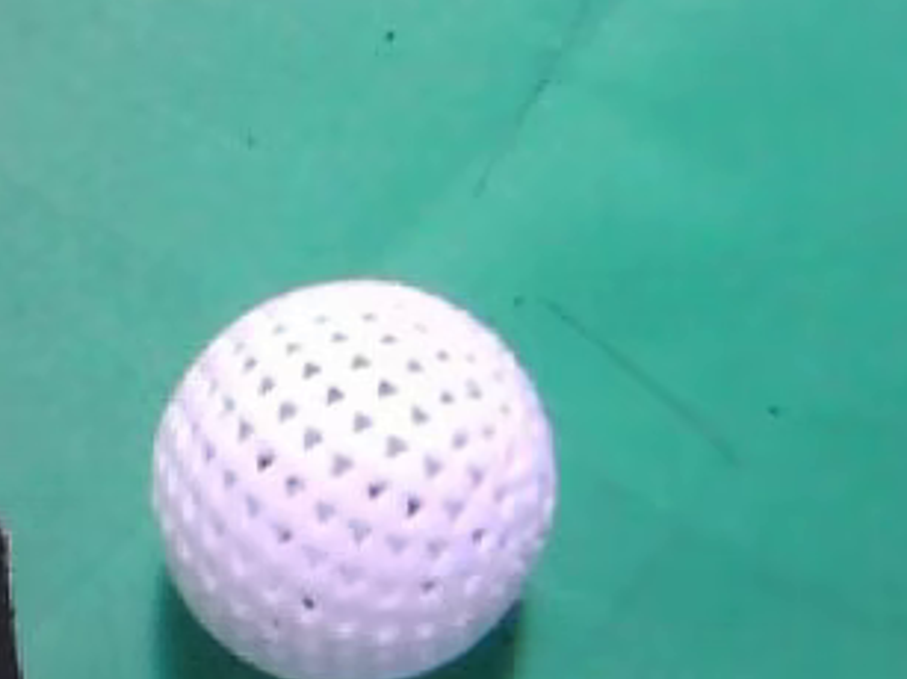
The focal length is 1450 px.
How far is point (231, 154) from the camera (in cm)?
17.4
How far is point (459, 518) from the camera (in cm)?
12.6
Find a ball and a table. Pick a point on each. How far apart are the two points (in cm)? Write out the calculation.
Ball: pixel (353, 479), depth ≈ 12.3 cm
Table: pixel (899, 30), depth ≈ 18.4 cm
Difference in the image plane ≈ 7.8 cm
Depth difference = 18.4 - 12.3 = 6.1 cm
Distance = √(difference in the image plane² + depth difference²) = √(7.8² + 6.1²) = 9.9 cm
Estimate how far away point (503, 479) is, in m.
0.13
